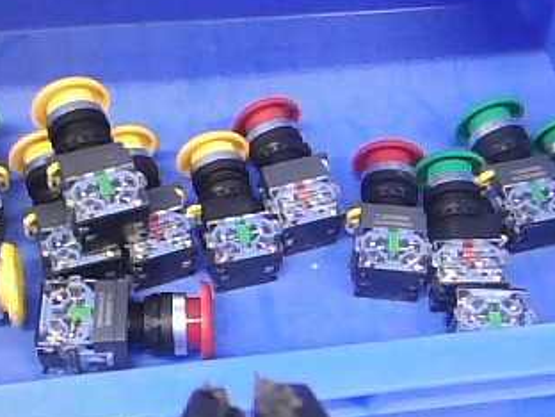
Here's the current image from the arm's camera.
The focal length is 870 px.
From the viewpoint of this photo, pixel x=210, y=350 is 38.3 cm away.
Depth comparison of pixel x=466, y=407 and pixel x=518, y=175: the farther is pixel x=518, y=175.
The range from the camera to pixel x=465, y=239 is 42.0 cm.
